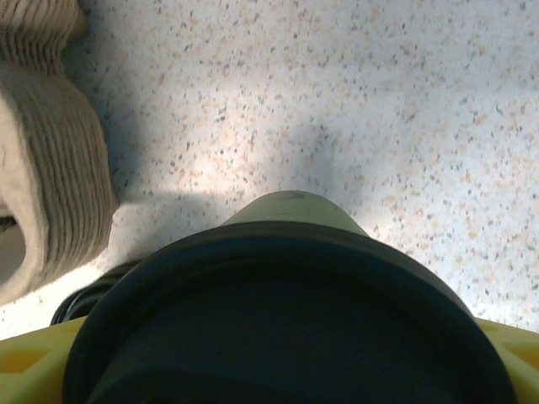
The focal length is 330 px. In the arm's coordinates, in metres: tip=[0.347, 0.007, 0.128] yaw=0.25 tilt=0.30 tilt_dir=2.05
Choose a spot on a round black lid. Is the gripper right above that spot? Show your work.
Round black lid: at (290, 320)
Spot straight below the gripper: (287, 227)
Offset right in the picture ≈ 0.004 m
Offset up in the picture ≈ 0.022 m (as if seen from straight overhead; perspective puts the point's pixel below the landing spot)
Picture right, in the arm's axes = (cos(yaw), sin(yaw)) = (cos(0.25), sin(0.25)) = (0.969, 0.247)
Picture up, in the arm's axes = (-sin(yaw), cos(yaw)) = (-0.247, 0.969)
Move = offset right × picture right + offset up × picture up = 0.004 × (0.969, 0.247) + 0.022 × (-0.247, 0.969) = (-0.002, 0.022) m
Target = tip + move = (0.347, 0.007) + (-0.002, 0.022) = (0.345, 0.029) m
Length of the move = √((-0.002)² + 0.022²) = 0.022 m
Lined up (within 0.02 m)? 0.022 ≥ 0.02, so no
